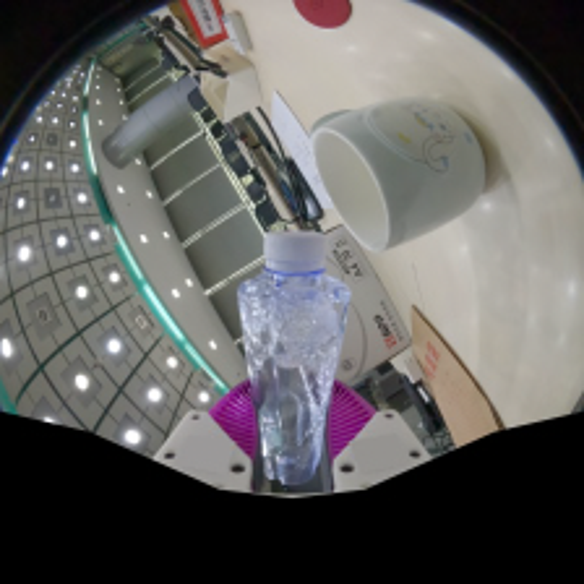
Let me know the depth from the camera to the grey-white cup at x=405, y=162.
Roughly 0.08 m.
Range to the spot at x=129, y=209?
Roughly 3.30 m.
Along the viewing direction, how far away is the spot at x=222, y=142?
Roughly 4.41 m.
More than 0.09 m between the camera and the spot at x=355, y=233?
Yes.
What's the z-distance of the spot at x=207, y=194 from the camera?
Roughly 4.95 m.
